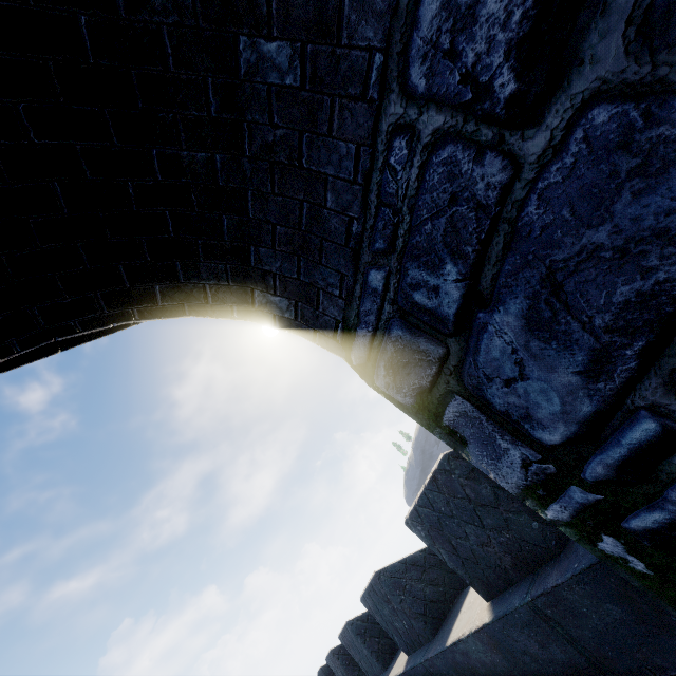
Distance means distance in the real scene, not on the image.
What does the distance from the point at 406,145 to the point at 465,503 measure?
2.70m

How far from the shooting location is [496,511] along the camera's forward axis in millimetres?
2605

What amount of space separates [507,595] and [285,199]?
350cm

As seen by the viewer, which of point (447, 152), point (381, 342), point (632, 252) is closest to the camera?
point (632, 252)

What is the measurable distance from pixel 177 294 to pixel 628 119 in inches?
97.1

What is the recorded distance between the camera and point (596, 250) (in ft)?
3.71

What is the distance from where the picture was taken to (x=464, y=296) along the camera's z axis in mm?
1528

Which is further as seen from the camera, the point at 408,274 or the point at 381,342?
the point at 381,342

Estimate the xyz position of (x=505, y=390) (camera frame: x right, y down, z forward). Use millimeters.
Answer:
(781, 244, 1576)

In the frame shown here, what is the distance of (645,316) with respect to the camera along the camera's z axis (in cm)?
111

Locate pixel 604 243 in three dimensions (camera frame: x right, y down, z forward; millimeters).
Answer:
(875, -310, 1108)

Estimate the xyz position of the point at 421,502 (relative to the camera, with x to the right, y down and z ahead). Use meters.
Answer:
(0.80, 1.57, 3.23)

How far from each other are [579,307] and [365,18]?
138 centimetres

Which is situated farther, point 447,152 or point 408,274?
point 408,274

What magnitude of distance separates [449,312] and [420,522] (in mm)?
2659

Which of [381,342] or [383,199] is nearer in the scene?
[383,199]

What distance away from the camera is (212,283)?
238 centimetres

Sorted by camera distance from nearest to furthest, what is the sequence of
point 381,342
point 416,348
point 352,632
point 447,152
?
point 447,152 → point 416,348 → point 381,342 → point 352,632

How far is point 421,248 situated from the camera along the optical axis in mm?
1579

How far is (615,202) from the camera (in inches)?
41.3

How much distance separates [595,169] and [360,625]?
8258 millimetres

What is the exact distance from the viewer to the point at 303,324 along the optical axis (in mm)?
2439

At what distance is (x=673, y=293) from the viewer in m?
1.04
